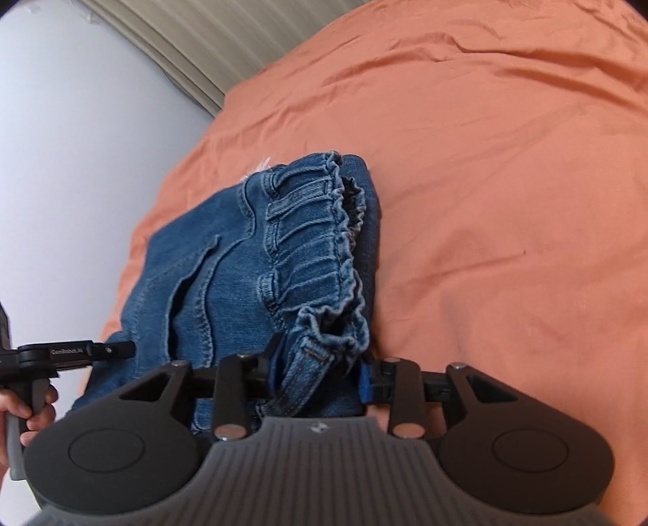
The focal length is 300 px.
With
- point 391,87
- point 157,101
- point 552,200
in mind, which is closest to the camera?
point 552,200

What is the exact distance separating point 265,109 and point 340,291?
538mm

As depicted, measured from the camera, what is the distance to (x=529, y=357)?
0.101 meters

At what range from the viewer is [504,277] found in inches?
5.05

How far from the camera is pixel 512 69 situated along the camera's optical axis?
20.0 centimetres

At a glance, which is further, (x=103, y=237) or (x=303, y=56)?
(x=103, y=237)

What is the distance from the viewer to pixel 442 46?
297 mm

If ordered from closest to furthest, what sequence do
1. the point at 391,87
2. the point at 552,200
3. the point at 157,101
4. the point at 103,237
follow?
1. the point at 552,200
2. the point at 391,87
3. the point at 103,237
4. the point at 157,101

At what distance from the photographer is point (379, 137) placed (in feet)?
0.838

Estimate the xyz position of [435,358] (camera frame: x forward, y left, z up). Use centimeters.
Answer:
(13.3, -5.3, -4.0)

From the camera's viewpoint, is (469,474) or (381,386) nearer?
(469,474)

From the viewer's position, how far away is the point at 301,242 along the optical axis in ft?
0.497

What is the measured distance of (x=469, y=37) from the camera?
0.277 metres

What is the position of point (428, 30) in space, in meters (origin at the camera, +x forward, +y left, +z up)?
(0.354, -0.171, 0.403)

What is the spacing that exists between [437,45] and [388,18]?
15.08 inches

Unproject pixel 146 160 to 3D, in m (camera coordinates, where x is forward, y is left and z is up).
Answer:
(1.146, 0.830, 0.527)

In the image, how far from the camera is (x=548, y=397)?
0.088 meters

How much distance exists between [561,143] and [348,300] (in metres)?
0.177

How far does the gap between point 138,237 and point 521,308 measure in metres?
0.614

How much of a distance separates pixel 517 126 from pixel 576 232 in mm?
110

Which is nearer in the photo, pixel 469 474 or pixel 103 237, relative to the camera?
pixel 469 474

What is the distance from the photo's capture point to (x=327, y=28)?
830mm

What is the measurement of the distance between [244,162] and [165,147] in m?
1.203
